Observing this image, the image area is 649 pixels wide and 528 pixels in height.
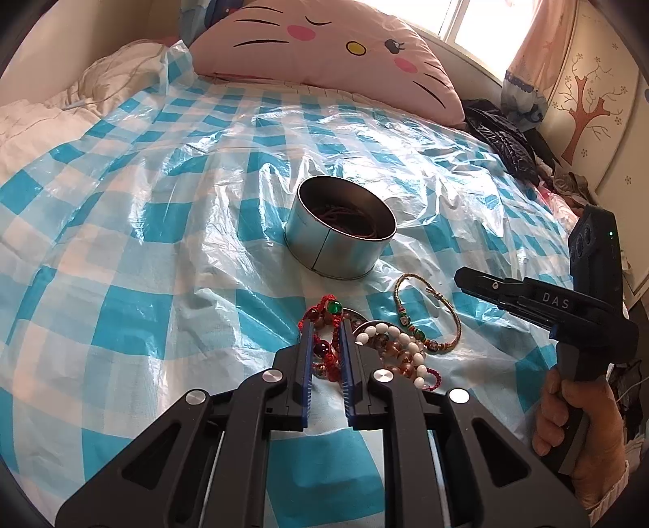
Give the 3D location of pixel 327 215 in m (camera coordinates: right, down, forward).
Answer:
(0.005, -0.052, 0.263)

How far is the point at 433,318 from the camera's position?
20.9cm

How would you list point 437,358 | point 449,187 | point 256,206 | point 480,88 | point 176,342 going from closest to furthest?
point 176,342 < point 437,358 < point 256,206 < point 449,187 < point 480,88

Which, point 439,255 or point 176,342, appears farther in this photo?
point 439,255

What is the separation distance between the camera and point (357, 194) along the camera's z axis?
0.26 metres

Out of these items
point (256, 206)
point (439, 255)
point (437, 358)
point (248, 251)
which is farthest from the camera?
point (439, 255)

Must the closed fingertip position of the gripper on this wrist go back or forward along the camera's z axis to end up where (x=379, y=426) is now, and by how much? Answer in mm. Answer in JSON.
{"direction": "back", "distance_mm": 67}

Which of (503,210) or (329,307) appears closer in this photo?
(329,307)

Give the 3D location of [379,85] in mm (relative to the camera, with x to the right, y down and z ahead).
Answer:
(203, -636, 709)

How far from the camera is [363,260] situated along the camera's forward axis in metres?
0.21

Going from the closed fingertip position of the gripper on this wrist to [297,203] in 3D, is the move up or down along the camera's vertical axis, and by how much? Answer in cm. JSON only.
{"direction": "up", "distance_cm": 8.6}

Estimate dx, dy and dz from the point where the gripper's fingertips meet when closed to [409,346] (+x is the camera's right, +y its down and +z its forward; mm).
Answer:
(65, 26, 41)

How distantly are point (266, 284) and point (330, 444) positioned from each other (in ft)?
0.42

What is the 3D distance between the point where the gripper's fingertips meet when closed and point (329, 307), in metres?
0.05

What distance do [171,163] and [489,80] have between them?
155.1cm

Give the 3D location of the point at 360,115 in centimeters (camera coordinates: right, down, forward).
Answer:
(10.9, -43.0, 62.5)

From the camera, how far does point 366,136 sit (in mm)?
515

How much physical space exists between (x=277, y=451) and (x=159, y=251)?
183 mm

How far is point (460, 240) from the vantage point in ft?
0.98

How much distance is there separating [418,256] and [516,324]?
0.14m

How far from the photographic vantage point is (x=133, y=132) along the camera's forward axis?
288 millimetres

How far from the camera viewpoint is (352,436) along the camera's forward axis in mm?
108

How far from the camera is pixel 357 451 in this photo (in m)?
0.10

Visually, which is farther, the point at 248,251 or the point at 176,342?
the point at 248,251

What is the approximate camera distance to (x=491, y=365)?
0.551ft

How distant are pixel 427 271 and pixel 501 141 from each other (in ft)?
3.11

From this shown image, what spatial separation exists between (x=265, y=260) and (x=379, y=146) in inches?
16.09
